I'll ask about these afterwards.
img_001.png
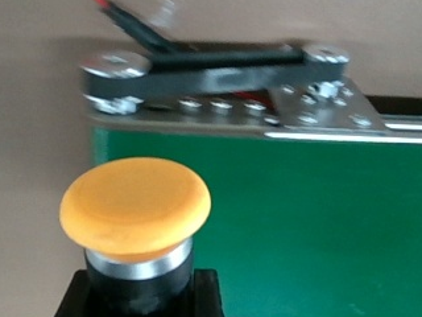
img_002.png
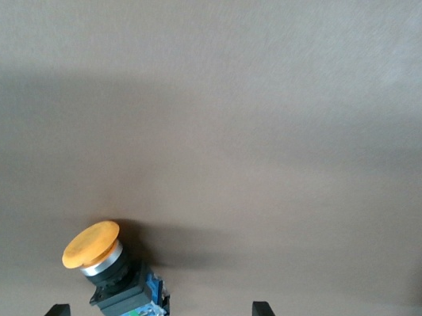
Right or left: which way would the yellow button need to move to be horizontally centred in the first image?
right

